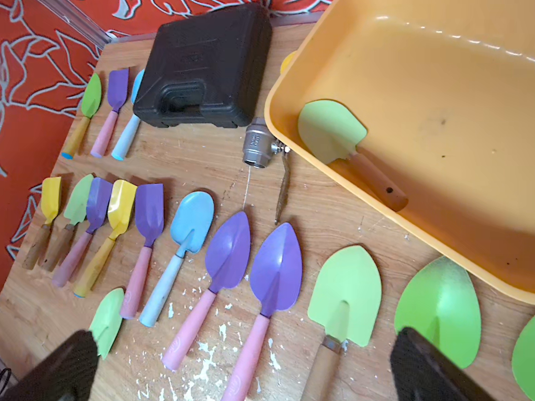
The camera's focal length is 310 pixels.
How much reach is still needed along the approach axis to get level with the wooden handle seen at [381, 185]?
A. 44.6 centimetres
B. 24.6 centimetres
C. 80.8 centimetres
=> B
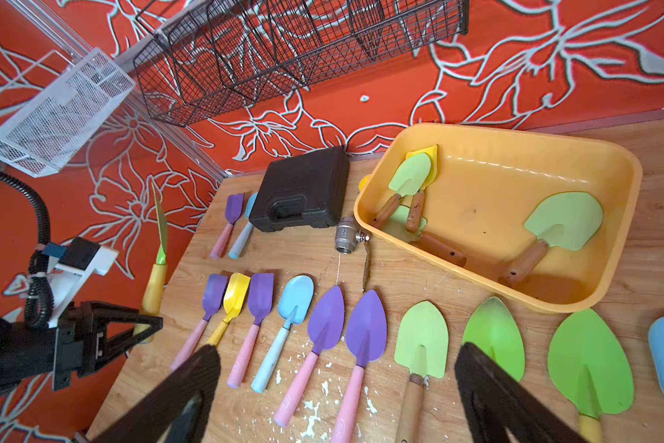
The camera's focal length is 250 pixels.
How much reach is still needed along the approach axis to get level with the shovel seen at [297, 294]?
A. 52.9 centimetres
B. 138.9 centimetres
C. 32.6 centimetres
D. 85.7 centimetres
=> C
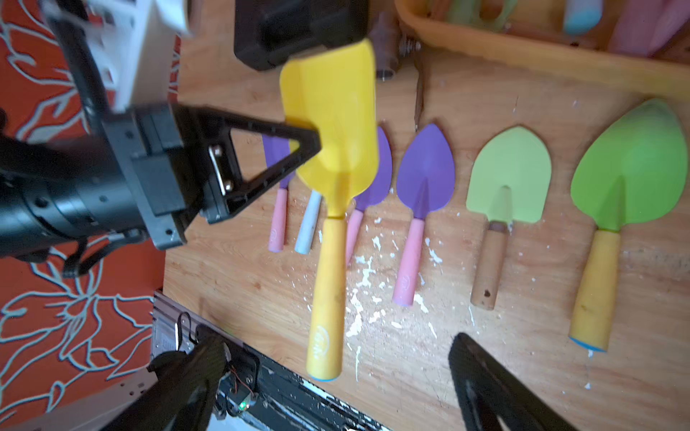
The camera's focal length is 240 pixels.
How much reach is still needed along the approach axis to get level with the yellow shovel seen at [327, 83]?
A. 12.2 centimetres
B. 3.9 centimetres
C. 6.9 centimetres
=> A
